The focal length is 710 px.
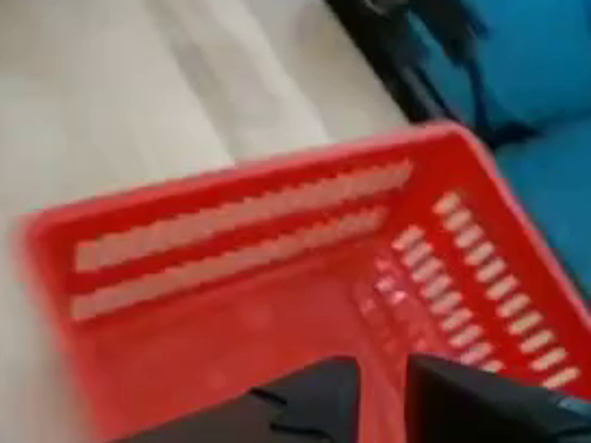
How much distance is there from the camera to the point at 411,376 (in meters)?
0.094

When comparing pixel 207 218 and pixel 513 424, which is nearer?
pixel 513 424

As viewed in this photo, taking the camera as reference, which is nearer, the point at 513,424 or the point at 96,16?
the point at 513,424

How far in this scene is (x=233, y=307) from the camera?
24.1 cm

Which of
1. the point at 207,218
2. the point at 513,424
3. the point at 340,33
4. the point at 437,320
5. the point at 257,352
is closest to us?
the point at 513,424

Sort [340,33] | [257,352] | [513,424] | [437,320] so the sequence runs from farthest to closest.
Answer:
[340,33]
[437,320]
[257,352]
[513,424]

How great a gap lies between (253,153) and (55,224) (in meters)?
0.129

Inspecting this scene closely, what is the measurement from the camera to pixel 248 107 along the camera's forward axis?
29.6 centimetres

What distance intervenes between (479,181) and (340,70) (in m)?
0.117

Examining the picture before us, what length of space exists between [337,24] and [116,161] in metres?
0.152

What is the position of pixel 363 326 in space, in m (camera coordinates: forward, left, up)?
(0.261, -0.026, -0.040)

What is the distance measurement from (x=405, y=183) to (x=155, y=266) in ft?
0.333

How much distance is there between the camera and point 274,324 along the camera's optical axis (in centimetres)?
24.5

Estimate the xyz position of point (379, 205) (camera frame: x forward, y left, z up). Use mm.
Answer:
(263, -31, 6)

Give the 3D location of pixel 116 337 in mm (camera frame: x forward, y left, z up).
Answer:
(217, 55, -36)

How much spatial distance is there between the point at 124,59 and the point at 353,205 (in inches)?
4.26

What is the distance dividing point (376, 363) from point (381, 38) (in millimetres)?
169

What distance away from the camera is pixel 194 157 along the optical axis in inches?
10.60

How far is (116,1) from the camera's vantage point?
29.4cm

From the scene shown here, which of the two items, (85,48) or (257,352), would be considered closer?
(257,352)

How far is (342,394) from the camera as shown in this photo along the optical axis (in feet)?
0.275

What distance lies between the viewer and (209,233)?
0.211 meters

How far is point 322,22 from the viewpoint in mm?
348
